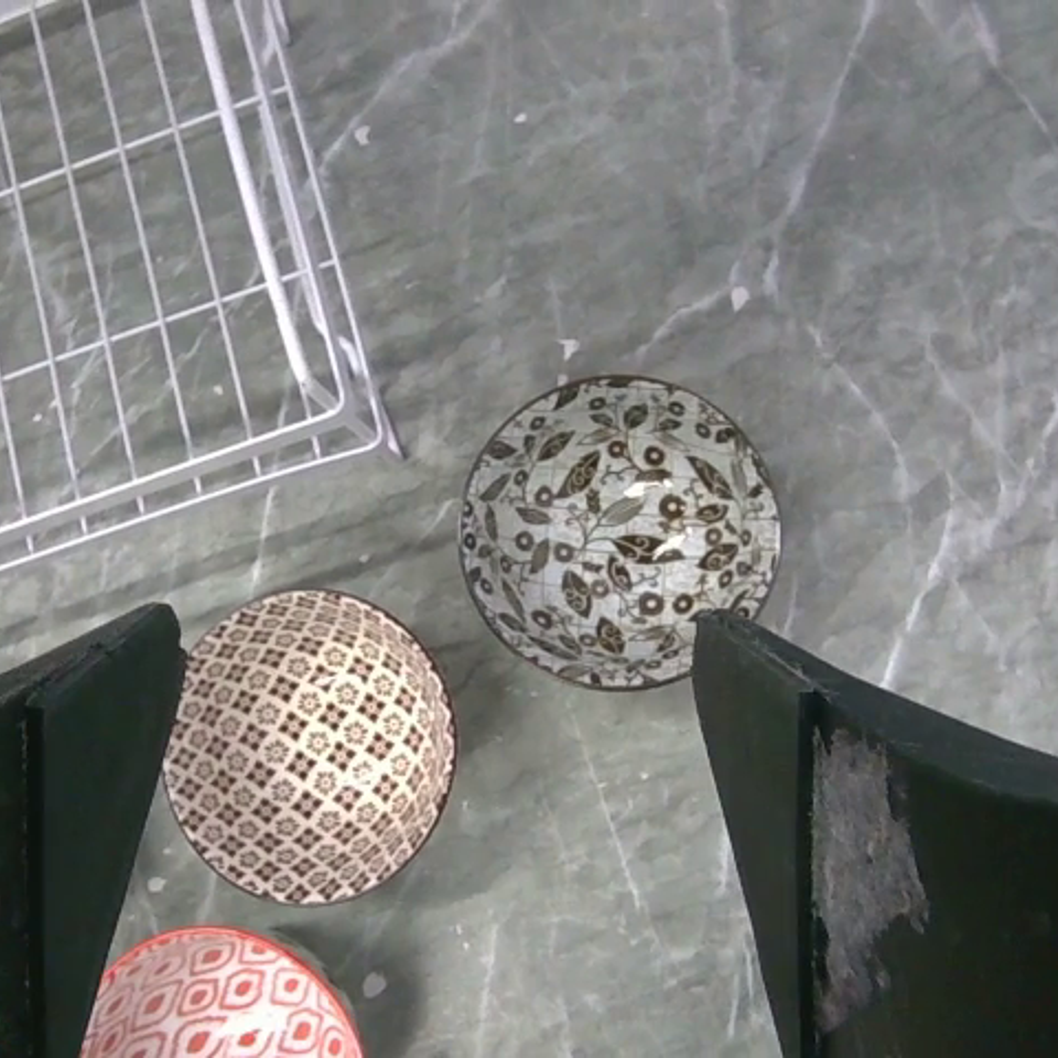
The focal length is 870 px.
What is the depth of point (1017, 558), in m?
0.35
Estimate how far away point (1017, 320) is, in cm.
36.7
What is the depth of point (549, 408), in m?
0.34
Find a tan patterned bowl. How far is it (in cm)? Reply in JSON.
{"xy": [311, 748], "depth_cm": 32.4}
